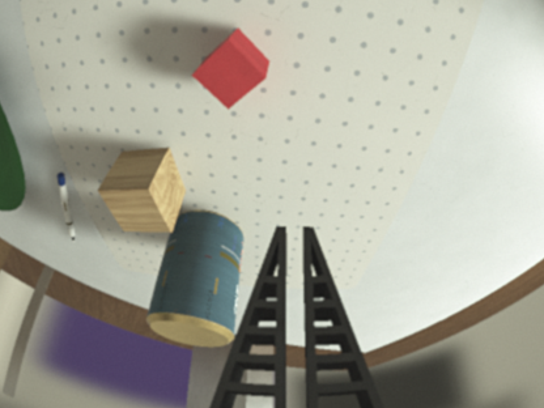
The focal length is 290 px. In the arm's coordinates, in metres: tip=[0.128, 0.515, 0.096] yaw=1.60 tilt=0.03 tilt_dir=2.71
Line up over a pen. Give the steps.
Pen: pixel (66, 204)
Spot straight below the gripper: (293, 118)
Error right in the picture ≈ -0.251 m
Error up in the picture ≈ -0.087 m
Picture right, in the arm's axes = (cos(yaw), sin(yaw)) = (cos(1.60), sin(1.60)) = (-0.029, 1.000)
Picture up, in the arm's axes = (-sin(yaw), cos(yaw)) = (-1.000, -0.029)
Move = error right × picture right + error up × picture up = -0.251 × (-0.029, 1.000) + (-0.087) × (-1.000, -0.029) = (0.094, -0.248) m
New position = tip + move = (0.128, 0.515) + (0.094, -0.248) = (0.222, 0.267) m
Distance to move = √(0.094² + (-0.248)²) = 0.265 m
Lined up already (within 0.02 m)? 0.265 ≥ 0.02, so no
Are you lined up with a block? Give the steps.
Block: pixel (233, 69)
Spot straight below the gripper: (293, 118)
Error right in the picture ≈ -0.032 m
Error up in the picture ≈ 0.048 m
Picture right, in the arm's axes = (cos(yaw), sin(yaw)) = (cos(1.60), sin(1.60)) = (-0.029, 1.000)
Picture up, in the arm's axes = (-sin(yaw), cos(yaw)) = (-1.000, -0.029)
Move = error right × picture right + error up × picture up = -0.032 × (-0.029, 1.000) + 0.048 × (-1.000, -0.029) = (-0.047, -0.033) m
New position = tip + move = (0.128, 0.515) + (-0.047, -0.033) = (0.081, 0.482) m
Distance to move = √((-0.047)² + (-0.033)²) = 0.057 m
Lined up (within 0.02 m)? 0.057 ≥ 0.02, so no
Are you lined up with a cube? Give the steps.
Cube: pixel (144, 190)
Spot straight below the gripper: (293, 118)
Error right in the picture ≈ -0.102 m
Error up in the picture ≈ -0.023 m
Picture right, in the arm's axes = (cos(yaw), sin(yaw)) = (cos(1.60), sin(1.60)) = (-0.029, 1.000)
Picture up, in the arm's axes = (-sin(yaw), cos(yaw)) = (-1.000, -0.029)
Move = error right × picture right + error up × picture up = -0.102 × (-0.029, 1.000) + (-0.023) × (-1.000, -0.029) = (0.026, -0.101) m
New position = tip + move = (0.128, 0.515) + (0.026, -0.101) = (0.154, 0.414) m
Distance to move = √(0.026² + (-0.101)²) = 0.104 m
Lined up (within 0.02 m)? 0.104 ≥ 0.02, so no
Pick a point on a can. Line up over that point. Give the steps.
Can: pixel (198, 280)
Spot straight below the gripper: (293, 118)
Error right in the picture ≈ -0.074 m
Error up in the picture ≈ -0.093 m
Picture right, in the arm's axes = (cos(yaw), sin(yaw)) = (cos(1.60), sin(1.60)) = (-0.029, 1.000)
Picture up, in the arm's axes = (-sin(yaw), cos(yaw)) = (-1.000, -0.029)
Move = error right × picture right + error up × picture up = -0.074 × (-0.029, 1.000) + (-0.093) × (-1.000, -0.029) = (0.095, -0.071) m
New position = tip + move = (0.128, 0.515) + (0.095, -0.071) = (0.223, 0.444) m
Distance to move = √(0.095² + (-0.071)²) = 0.119 m
Lined up already (within 0.02 m)? 0.119 ≥ 0.02, so no
